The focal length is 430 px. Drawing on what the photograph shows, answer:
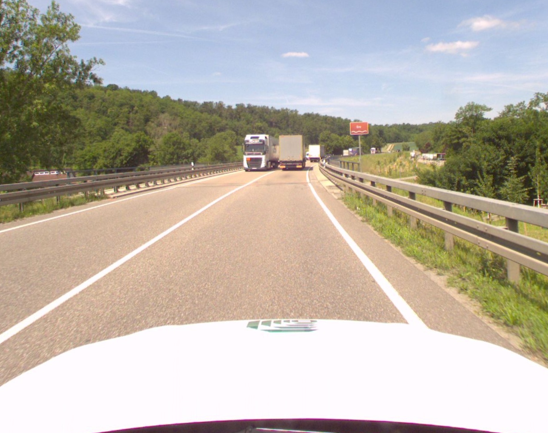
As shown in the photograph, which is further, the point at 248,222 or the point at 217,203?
the point at 217,203

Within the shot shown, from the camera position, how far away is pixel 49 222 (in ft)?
35.1

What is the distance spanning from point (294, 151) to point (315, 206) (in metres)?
33.0

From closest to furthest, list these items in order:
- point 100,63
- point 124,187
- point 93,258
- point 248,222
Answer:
1. point 93,258
2. point 248,222
3. point 124,187
4. point 100,63

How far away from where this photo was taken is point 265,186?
910 inches

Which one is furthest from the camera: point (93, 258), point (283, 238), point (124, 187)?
point (124, 187)

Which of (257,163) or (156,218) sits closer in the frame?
(156,218)

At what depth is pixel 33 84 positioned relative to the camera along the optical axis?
98.9 ft

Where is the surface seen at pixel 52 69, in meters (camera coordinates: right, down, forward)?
(-17.40, -11.41, 32.76)

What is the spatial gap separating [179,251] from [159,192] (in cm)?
1289

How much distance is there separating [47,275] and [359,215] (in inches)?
297

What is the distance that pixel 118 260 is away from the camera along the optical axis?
6611 millimetres

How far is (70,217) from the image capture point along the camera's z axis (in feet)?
37.7

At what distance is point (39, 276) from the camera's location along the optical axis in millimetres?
5847

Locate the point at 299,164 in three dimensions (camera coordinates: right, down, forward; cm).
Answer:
(262, -554, 4548)

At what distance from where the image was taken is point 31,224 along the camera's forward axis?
1026cm

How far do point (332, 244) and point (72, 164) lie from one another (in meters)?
37.0

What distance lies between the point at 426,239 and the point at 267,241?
9.07ft

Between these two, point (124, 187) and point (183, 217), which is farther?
point (124, 187)

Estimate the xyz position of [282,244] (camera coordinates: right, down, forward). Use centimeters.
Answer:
(14, 45, 766)

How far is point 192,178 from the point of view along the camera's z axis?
3091cm

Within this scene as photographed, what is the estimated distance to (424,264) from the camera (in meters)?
6.19

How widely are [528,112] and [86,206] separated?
4916 centimetres
